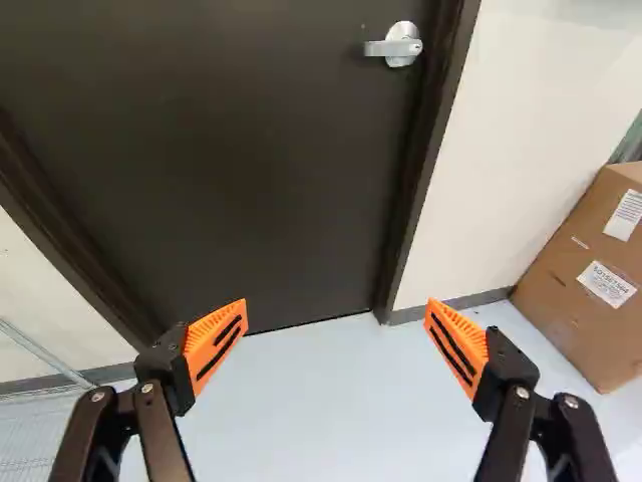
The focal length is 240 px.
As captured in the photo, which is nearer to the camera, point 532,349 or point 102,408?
point 102,408

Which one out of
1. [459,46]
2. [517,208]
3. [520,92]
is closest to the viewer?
[459,46]

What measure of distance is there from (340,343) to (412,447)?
16.70 inches

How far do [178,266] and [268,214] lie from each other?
350 millimetres

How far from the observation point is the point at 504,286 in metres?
1.18

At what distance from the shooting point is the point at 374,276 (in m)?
1.02

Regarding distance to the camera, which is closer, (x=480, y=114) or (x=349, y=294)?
(x=480, y=114)

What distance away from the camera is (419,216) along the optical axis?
0.82 metres

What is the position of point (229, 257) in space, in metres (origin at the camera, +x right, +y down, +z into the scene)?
(-0.330, 0.022, 0.796)

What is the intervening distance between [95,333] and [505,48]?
144.3 cm

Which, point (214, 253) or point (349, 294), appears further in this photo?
point (349, 294)

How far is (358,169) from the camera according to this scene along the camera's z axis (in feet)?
2.27

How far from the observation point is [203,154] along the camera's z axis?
0.58 metres

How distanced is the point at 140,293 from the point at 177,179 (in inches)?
17.97

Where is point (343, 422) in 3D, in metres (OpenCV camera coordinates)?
(0.051, 0.591, 0.827)

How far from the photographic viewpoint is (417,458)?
29.63 inches

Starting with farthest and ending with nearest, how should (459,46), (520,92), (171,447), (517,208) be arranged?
(517,208) → (520,92) → (459,46) → (171,447)

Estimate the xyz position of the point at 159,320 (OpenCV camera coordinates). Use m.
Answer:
(-0.639, 0.264, 0.908)

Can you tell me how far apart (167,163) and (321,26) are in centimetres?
45.3

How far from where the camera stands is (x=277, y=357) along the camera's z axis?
99.6cm

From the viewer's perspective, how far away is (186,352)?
12.2 cm

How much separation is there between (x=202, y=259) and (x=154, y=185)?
267 millimetres

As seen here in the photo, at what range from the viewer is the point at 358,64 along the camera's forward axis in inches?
20.93
